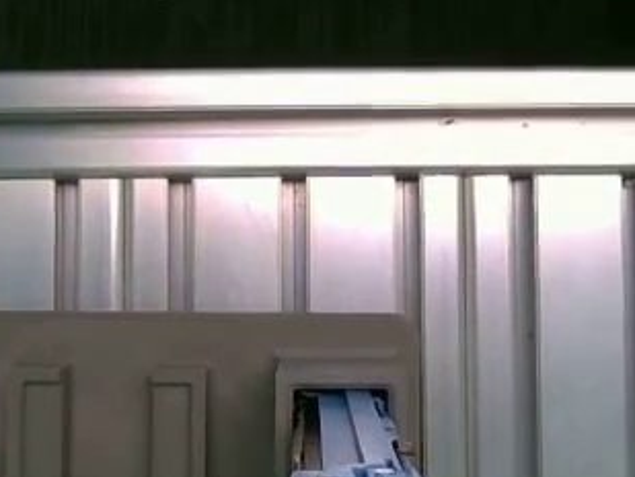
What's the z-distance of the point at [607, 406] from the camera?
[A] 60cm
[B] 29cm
B
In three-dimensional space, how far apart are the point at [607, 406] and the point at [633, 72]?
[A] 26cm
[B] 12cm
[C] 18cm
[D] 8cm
B
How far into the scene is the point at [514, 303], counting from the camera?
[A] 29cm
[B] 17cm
A
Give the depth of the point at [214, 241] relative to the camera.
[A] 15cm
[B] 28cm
B
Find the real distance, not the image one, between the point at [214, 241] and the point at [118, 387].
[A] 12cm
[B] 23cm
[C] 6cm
C
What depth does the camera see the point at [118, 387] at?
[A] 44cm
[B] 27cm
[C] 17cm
B
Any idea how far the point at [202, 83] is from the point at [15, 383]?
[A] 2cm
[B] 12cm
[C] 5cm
B
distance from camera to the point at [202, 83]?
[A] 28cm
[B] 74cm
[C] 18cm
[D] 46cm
A
